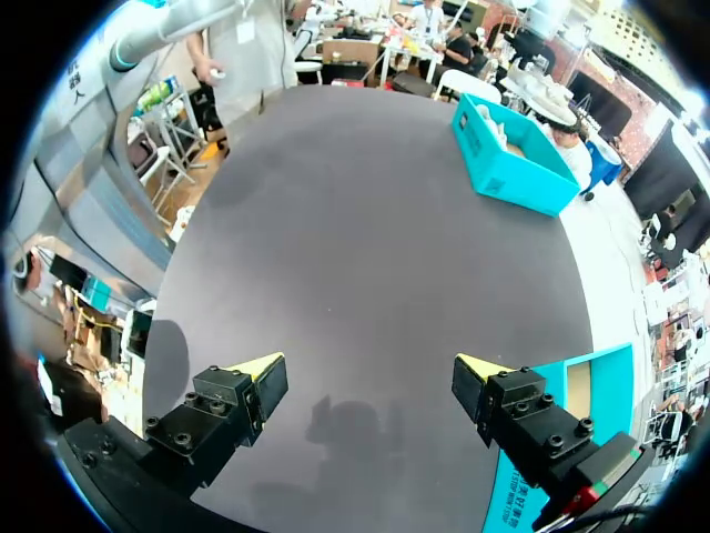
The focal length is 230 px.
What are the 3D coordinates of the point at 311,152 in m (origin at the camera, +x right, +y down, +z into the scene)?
(-0.145, -0.293, 0.503)

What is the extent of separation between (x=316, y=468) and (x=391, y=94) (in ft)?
3.62

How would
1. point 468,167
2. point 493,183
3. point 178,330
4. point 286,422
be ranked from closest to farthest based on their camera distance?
point 286,422, point 178,330, point 493,183, point 468,167

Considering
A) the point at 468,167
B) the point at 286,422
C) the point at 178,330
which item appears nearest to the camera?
the point at 286,422

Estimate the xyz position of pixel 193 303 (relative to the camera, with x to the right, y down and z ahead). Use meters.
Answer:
(-0.307, 0.053, 0.318)

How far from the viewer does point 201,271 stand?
0.34 m

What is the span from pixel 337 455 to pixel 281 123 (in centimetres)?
80.3

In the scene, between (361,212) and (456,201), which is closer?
(361,212)

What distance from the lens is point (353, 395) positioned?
0.30 m

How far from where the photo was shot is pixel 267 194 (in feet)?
1.42

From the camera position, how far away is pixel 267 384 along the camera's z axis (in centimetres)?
8.8

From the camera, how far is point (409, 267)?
39.5 centimetres

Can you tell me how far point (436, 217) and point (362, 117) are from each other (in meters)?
0.43

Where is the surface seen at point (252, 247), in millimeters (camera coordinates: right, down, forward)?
(-211, -46, 378)

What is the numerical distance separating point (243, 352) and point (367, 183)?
15.68 inches

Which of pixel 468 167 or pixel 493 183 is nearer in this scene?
pixel 493 183

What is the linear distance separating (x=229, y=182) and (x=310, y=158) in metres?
0.20

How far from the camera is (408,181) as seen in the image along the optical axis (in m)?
0.49

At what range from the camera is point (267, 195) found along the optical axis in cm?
43.1

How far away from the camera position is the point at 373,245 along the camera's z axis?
405 mm

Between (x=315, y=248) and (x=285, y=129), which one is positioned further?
(x=285, y=129)

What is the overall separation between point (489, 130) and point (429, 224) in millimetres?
286

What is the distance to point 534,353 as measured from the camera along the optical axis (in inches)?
13.62
